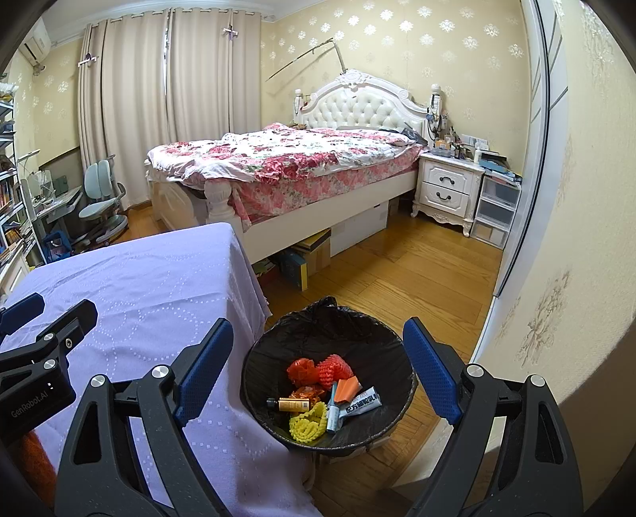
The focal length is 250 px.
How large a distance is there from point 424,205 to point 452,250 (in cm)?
50.3

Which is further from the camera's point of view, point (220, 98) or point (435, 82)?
point (220, 98)

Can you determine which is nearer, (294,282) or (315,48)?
(294,282)

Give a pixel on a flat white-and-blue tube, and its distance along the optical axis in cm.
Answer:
(360,403), 34.0 cm

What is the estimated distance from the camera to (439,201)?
1744 millimetres

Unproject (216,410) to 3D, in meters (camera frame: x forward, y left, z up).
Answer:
(0.173, 0.091, -0.136)

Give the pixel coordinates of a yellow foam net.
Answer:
[304,424]

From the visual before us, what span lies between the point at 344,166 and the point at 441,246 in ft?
3.049

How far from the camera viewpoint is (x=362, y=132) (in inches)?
69.61

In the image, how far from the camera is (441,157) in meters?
1.608

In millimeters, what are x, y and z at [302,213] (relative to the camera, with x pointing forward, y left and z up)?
(1091, 76, 194)

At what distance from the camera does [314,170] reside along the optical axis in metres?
1.004

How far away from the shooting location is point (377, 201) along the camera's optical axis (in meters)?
1.539

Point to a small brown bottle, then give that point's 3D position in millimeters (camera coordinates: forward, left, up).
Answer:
(292, 405), at (336, 42, -234)

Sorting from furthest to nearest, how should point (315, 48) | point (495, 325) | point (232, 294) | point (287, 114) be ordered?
point (287, 114)
point (315, 48)
point (495, 325)
point (232, 294)

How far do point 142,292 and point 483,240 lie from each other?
2067 mm

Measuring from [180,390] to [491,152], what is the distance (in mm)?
2231

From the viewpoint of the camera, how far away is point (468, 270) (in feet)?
4.365

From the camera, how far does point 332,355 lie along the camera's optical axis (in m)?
0.429

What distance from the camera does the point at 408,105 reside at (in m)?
1.883

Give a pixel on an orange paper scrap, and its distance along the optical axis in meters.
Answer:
(346, 388), 0.369 meters
